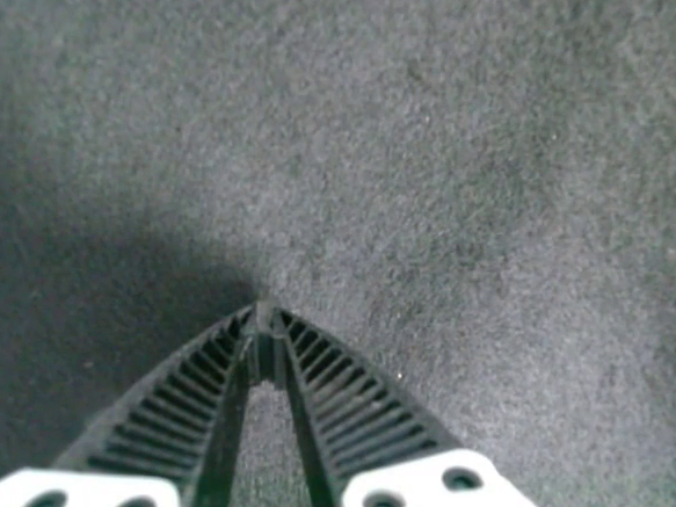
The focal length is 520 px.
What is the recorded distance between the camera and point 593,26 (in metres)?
0.153

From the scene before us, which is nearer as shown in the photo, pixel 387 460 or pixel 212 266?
pixel 387 460

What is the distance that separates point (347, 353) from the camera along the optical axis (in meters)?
0.105

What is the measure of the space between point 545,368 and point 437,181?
2.59 inches

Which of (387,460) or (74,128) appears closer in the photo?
(387,460)

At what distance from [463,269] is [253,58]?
8.5cm

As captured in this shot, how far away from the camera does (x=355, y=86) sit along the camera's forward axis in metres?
0.147

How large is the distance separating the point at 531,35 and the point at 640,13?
1.31 inches

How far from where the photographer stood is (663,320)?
0.164 metres

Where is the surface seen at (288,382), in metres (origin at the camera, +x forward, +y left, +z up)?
(0.112, 0.011, -0.028)

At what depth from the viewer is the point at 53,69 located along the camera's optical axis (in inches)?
5.41

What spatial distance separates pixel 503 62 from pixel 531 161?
0.098ft

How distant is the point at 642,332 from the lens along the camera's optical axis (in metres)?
0.163

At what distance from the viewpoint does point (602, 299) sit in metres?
0.161

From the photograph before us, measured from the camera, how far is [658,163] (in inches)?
6.28

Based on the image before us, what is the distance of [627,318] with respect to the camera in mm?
163

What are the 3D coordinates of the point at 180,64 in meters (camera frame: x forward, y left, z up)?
(0.141, 0.042, 0.051)

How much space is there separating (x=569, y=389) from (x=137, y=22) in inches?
6.41

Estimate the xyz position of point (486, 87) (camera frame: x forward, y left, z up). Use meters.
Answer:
(0.153, -0.043, 0.048)
